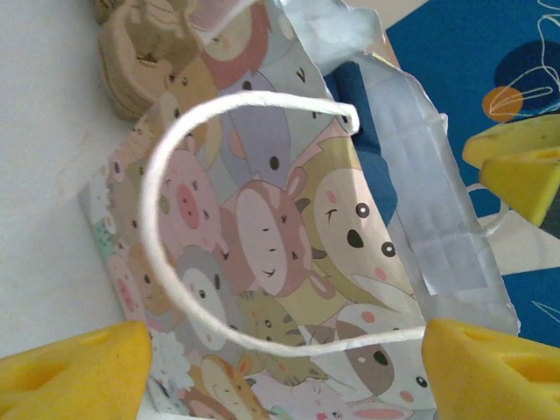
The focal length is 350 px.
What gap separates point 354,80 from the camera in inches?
8.63

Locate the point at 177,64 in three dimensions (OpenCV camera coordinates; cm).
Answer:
(-11.3, -15.9, 37.5)

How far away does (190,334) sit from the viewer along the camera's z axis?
230mm

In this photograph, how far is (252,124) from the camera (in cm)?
14.5

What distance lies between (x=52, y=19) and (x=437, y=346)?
0.42 metres

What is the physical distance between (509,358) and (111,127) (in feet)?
1.21

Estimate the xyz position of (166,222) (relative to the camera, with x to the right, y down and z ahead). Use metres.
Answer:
(-0.069, 0.008, 0.208)

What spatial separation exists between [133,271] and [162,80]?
21.7 cm

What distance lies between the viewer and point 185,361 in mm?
246

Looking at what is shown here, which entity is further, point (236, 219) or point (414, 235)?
point (414, 235)

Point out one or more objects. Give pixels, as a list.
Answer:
- white cord handle (151,201)

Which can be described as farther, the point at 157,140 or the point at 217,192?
the point at 157,140

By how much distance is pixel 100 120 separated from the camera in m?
0.34

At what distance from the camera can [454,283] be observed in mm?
233

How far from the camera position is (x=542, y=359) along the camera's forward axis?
69mm

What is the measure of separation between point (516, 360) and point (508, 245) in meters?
0.71

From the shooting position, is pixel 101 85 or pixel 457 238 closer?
pixel 457 238

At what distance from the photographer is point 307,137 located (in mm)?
131
